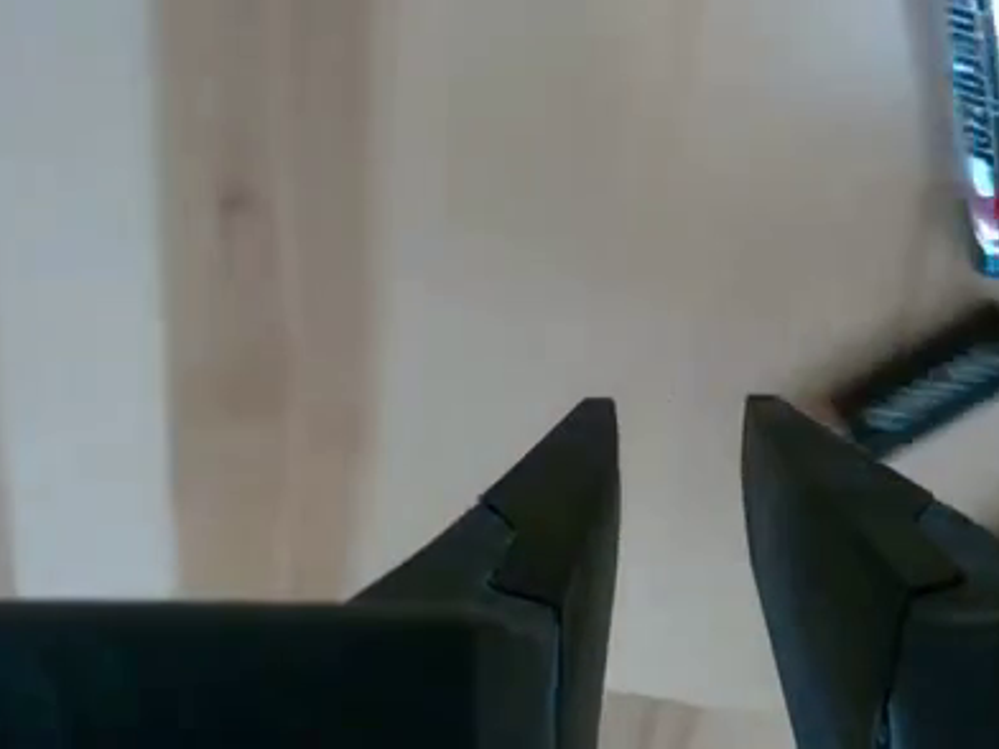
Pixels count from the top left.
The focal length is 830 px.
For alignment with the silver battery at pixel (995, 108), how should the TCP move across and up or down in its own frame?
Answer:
Move 0.05 metres to the right and 0.04 metres up.
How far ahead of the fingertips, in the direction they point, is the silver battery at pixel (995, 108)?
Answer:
Roughly 0.03 metres ahead of the tips.
